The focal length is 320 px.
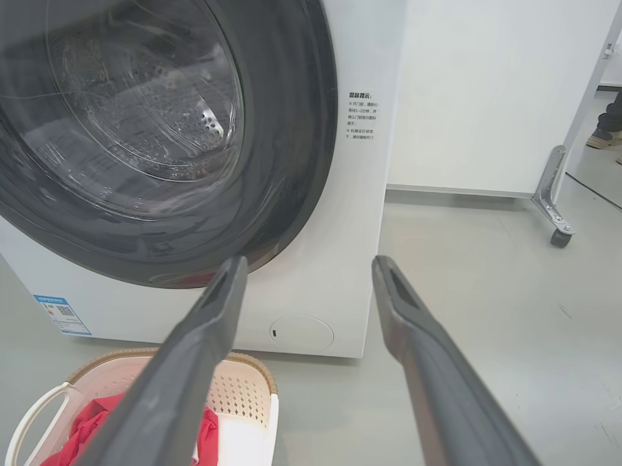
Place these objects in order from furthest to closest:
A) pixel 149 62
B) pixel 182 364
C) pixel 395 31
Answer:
pixel 149 62, pixel 395 31, pixel 182 364

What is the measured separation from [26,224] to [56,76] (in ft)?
0.661

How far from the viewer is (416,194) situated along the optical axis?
1.144 m

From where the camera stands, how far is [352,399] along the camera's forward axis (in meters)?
0.516

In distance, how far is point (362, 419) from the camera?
1.596ft

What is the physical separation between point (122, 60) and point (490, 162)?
3.017 feet

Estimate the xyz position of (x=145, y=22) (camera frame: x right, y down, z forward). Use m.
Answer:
(-0.171, -0.218, 0.345)

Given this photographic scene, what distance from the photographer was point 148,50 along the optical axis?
1.190 feet

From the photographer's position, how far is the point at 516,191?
958 mm

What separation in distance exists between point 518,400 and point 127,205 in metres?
0.679

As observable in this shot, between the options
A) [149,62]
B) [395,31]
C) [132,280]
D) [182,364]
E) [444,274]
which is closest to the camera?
[182,364]

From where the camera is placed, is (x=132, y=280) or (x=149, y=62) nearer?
(x=149, y=62)

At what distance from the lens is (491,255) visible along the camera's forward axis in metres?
0.843

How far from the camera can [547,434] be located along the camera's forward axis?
0.449m

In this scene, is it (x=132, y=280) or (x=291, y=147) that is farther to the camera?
(x=132, y=280)

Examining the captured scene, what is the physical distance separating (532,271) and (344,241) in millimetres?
641

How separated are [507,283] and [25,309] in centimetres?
114.9

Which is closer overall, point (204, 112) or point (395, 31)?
point (395, 31)

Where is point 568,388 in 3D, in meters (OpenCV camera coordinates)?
(0.449, 0.271, 0.510)

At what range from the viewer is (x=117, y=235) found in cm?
44.2

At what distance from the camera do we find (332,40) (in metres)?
0.291

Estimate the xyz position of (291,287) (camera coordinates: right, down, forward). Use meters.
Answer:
(-0.029, 0.079, 0.463)

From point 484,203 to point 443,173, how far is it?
24.4 centimetres
